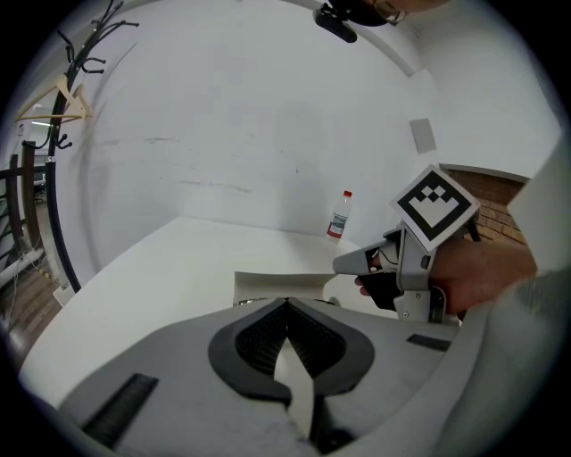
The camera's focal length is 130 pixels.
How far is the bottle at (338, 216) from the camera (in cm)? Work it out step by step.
Real span ~ 19.3 cm
Edge pixels: (333, 236), (347, 191)
Apparent span = sqrt((347 - 333)**2 + (236 - 191)**2) = 47 px
Distance from the camera = focal length * real span / apparent span = 130 * 19.3 / 47 = 53.4 cm
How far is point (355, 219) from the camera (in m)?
0.67
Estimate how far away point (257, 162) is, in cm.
47.7
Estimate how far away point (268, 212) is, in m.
0.55
